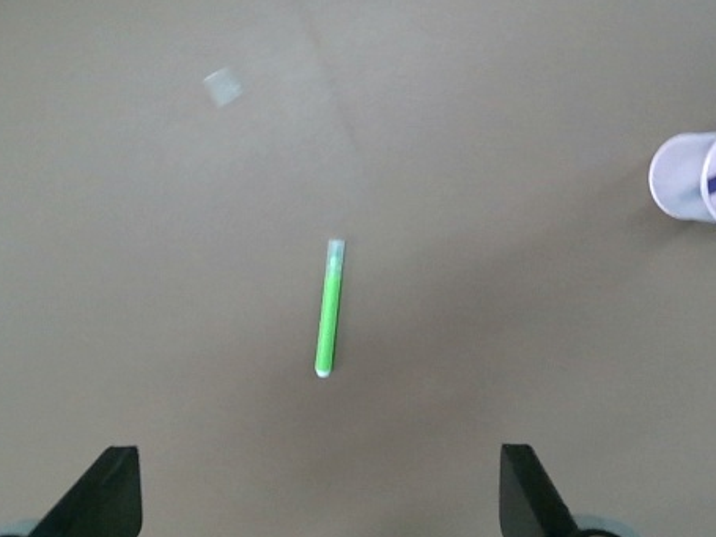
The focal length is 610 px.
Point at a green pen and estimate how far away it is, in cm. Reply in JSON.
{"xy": [335, 248], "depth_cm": 57.6}
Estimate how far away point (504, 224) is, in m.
0.58
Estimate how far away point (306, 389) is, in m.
0.59
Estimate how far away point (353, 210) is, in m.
0.57
